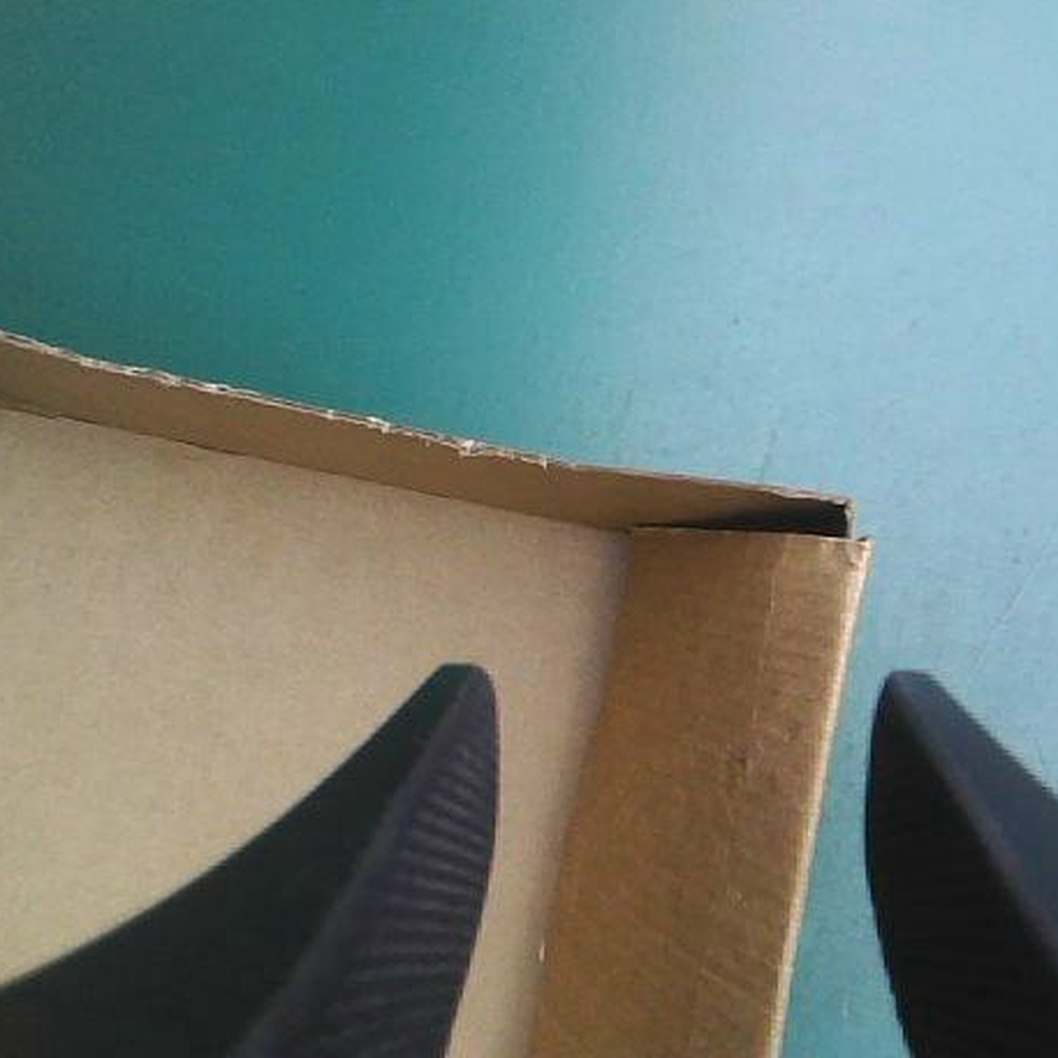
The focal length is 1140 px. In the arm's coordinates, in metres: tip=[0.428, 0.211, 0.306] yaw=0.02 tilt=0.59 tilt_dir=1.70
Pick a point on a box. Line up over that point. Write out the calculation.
Box: at (195, 582)
Spot straight below the gripper: (714, 728)
Error right in the picture ≈ -0.147 m
Error up in the picture ≈ 0.037 m
Picture right, in the arm's axes = (cos(yaw), sin(yaw)) = (cos(0.02), sin(0.02)) = (1.000, 0.020)
Picture up, in the arm's axes = (-sin(yaw), cos(yaw)) = (-0.020, 1.000)
Move = error right · picture right + error up · picture up = -0.147 · (1.000, 0.020) + 0.037 · (-0.020, 1.000) = (-0.148, 0.034) m
Goal = tip + move = (0.428, 0.211) + (-0.148, 0.034) = (0.280, 0.245) m
Distance to move = √((-0.148)² + 0.034²) = 0.152 m
Lined up before the move (within 0.02 m)? 0.152 ≥ 0.02, so no
